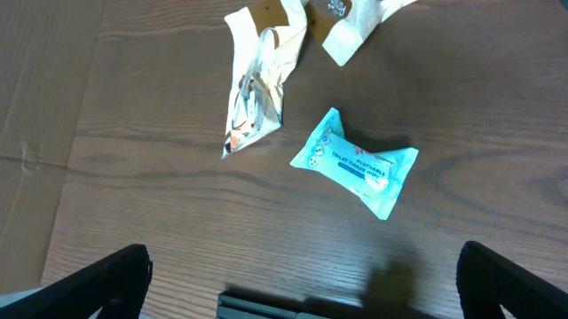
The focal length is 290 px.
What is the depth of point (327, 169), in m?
0.329
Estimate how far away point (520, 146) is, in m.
0.307
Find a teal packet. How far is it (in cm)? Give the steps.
Pixel: (371, 173)
Edges: (313, 132), (401, 186)
Span in pixels = √((401 − 313)² + (186 − 132)²) = 103 px
Physical span ≈ 11.6 cm
Depth = focal length × physical span / span in pixels = 290 × 11.6 / 103 = 32.7 cm
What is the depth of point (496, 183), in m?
0.308
